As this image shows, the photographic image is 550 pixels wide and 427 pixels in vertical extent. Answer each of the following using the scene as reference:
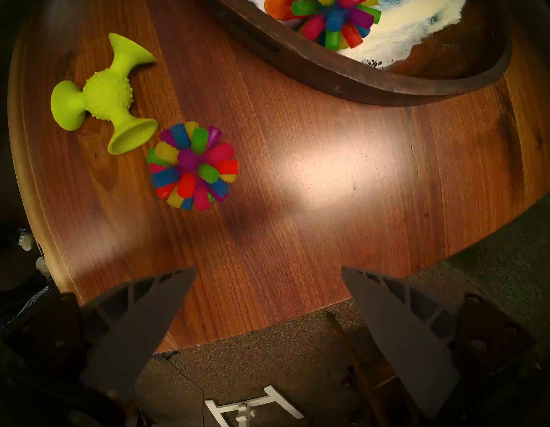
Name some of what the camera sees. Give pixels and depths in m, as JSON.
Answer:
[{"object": "counter", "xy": [326, 179], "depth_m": 0.221}]

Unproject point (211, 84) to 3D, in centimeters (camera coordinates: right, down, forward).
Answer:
(-6.2, -12.5, 19.5)

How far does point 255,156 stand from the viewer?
0.697 ft

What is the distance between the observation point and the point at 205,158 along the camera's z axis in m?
0.161

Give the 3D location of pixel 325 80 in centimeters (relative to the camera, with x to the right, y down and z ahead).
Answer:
(4.4, -11.5, 17.4)

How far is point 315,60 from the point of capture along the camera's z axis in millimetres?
152

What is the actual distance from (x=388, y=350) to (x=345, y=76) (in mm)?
179

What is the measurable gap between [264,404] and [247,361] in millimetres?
437

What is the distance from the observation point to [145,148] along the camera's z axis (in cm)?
20.4

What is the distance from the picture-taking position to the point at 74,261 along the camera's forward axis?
22.5 centimetres

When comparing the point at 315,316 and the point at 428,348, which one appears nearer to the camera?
the point at 428,348

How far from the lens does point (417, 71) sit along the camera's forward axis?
18.8 centimetres

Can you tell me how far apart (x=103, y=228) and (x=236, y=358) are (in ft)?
4.181

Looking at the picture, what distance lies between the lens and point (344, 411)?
135.6cm

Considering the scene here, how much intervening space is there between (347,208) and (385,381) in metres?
0.922

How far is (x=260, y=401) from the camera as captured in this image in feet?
4.063

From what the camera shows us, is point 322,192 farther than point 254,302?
No

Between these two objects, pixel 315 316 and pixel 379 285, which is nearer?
pixel 379 285
